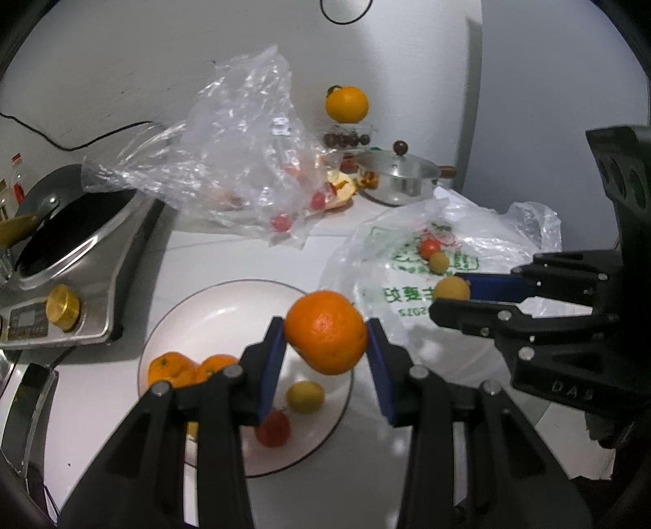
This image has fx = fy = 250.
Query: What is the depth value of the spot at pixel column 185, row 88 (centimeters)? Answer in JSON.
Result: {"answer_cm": 38.9}
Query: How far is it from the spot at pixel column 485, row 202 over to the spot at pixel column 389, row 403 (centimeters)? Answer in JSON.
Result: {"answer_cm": 68.7}
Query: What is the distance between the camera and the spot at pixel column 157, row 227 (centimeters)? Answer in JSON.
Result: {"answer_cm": 37.8}
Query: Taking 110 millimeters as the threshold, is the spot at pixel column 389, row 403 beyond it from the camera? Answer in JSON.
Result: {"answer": false}
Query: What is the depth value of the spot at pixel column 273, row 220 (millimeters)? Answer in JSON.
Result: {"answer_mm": 335}
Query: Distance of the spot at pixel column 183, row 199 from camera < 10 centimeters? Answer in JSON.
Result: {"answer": false}
